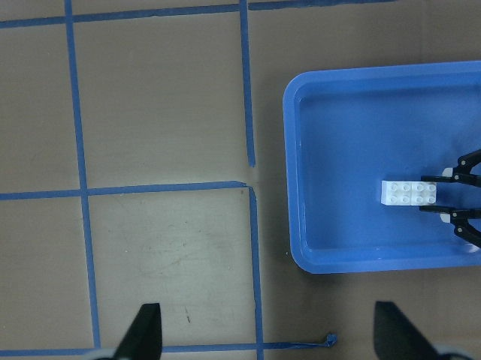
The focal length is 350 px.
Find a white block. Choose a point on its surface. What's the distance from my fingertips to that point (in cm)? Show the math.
Where the fingertips would meet: at (269, 306), depth: about 16.0 cm
White block: at (398, 193), depth: about 46.7 cm
Forward = object depth - fingertip depth = 46.7 - 16.0 = 30.7 cm
Right of the fingertips: about 19.7 cm
Down from the fingertips: about -4.2 cm
Total distance = sqrt(forward^2 + right^2 + down^2) = sqrt(30.7^2 + 19.7^2 + (-4.2)^2) = 36.7 cm
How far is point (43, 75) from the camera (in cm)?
49.0
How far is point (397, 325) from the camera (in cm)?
12.4
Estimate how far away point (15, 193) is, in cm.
50.5
